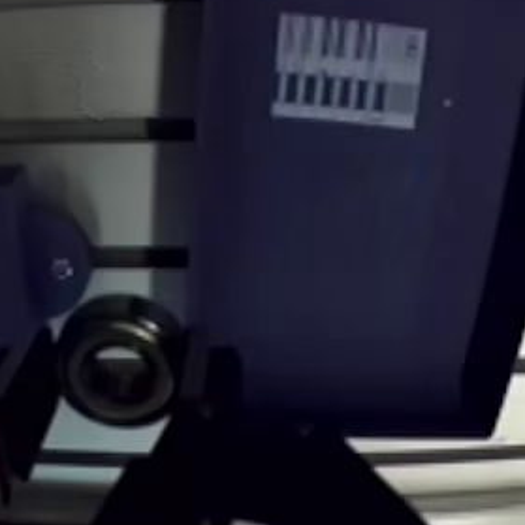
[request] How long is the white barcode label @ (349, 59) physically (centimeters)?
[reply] About 5.1 cm
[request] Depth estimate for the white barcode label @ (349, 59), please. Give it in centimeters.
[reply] About 23.3 cm
